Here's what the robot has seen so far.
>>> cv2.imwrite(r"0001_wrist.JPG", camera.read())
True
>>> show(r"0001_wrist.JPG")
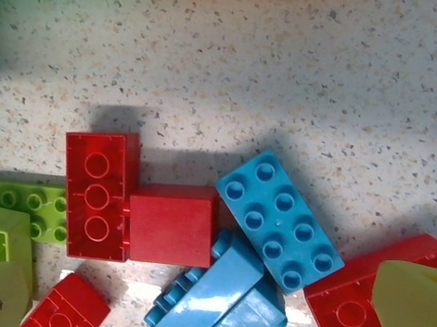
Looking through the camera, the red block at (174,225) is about 16 cm away.
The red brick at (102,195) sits 18 cm from the camera.
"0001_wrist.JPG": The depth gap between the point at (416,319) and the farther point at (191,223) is 8 cm.
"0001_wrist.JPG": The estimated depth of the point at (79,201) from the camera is 18 cm.
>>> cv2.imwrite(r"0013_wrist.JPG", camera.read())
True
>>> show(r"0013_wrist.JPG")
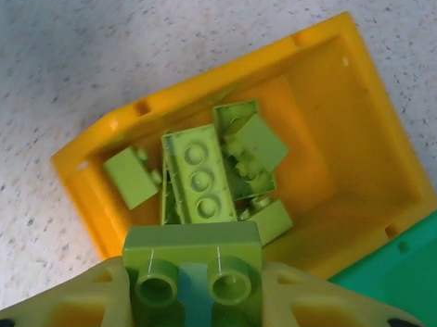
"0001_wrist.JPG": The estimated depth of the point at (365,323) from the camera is 17 cm.
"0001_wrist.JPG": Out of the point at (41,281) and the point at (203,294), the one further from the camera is the point at (41,281).
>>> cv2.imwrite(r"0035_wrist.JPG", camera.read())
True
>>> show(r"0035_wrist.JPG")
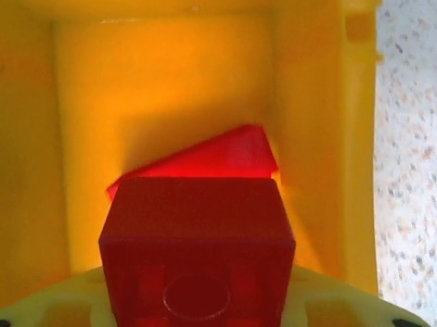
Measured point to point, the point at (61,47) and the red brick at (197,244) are 13 cm apart.
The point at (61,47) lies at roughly 15 cm from the camera.
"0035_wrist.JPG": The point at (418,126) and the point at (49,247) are 17 cm apart.
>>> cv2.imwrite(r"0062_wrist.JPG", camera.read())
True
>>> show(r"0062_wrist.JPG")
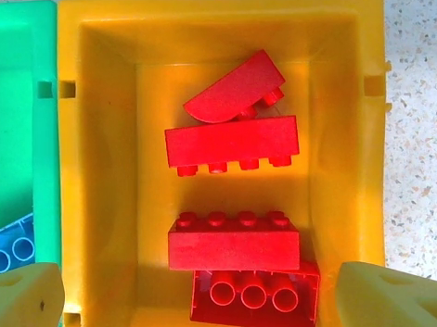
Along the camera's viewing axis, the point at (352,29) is 13 cm out.
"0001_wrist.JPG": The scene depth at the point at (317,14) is 18 cm.
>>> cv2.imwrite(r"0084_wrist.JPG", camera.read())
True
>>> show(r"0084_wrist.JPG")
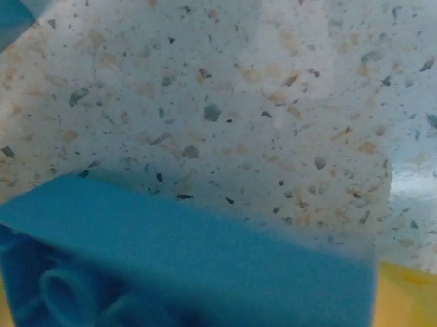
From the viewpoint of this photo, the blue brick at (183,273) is 6 cm away.
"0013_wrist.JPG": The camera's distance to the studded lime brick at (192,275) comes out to 9 cm.
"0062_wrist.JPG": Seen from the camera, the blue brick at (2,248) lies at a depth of 20 cm.
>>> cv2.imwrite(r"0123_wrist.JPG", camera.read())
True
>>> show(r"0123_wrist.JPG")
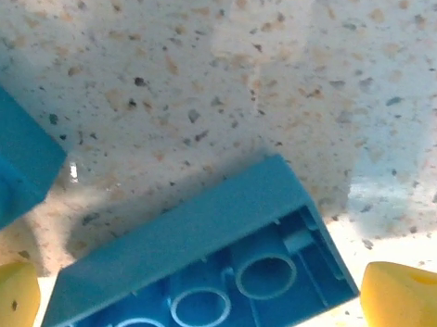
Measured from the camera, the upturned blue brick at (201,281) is 8 cm away.
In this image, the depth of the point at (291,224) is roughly 8 cm.
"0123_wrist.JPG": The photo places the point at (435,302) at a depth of 7 cm.
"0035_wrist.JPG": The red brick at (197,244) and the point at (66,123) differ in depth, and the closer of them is the red brick at (197,244).
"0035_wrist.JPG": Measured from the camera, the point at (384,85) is 17 cm away.
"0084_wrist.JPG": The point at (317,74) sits 8 cm from the camera.
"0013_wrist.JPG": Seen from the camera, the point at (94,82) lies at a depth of 24 cm.
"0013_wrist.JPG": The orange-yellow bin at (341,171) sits 26 cm from the camera.
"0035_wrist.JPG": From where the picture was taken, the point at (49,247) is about 14 cm away.
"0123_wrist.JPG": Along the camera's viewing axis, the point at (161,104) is 8 cm out.
